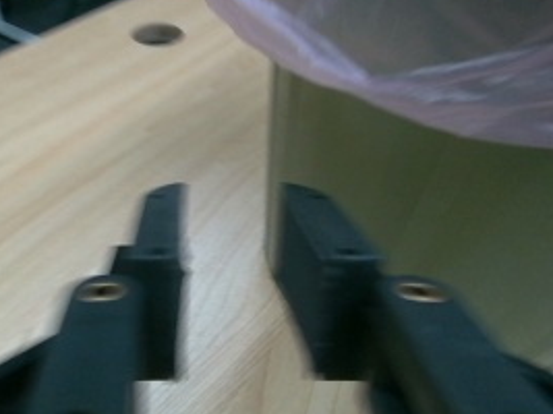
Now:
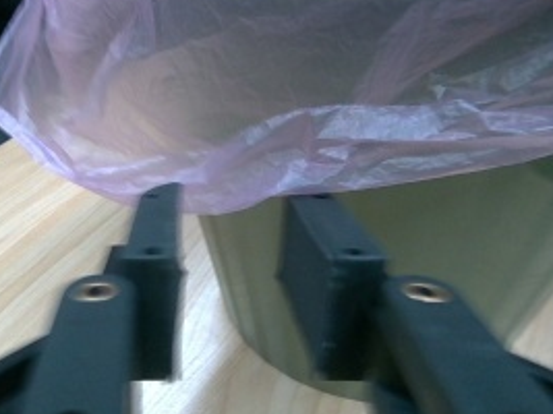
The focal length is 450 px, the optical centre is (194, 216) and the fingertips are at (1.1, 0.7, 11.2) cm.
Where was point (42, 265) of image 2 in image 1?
[50, 198]
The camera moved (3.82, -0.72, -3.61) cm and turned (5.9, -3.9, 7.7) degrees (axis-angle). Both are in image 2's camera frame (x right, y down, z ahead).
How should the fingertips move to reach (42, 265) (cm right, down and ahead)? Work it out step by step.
In image 1: (50, 198)
Lens distortion: small
Corrected for the turn = (50, 198) rotated by (-5.9, 3.9, -7.7) degrees = (85, 261)
Disparity in x = 85 - 42 = 43 px
Pixels from centre = 85 - 194 = -109 px
Depth = (focal length * move right - pixels from centre * move ahead) / disparity = (450 * 3.82 - (-109) * (-3.61)) / 43 = (1719 - 393.49) / 43 = 1325.51 / 43 = 30.8 cm
Right of the camera = (x - centre x) * depth / focal length = (42 - 194) * 30.8 / 450 = -10.4 cm
Down from the camera = (y - centre y) * depth / focal length = (265 - 216) * 30.8 / 450 = 3.4 cm
Offset = (right, down, depth) - fingertips = (-10.4, 3.4, 30.8) - (1.1, 0.7, 11.2) = (-11.5, 2.7, 19.6) cm
If I closed now, would that point be between the fingertips? no
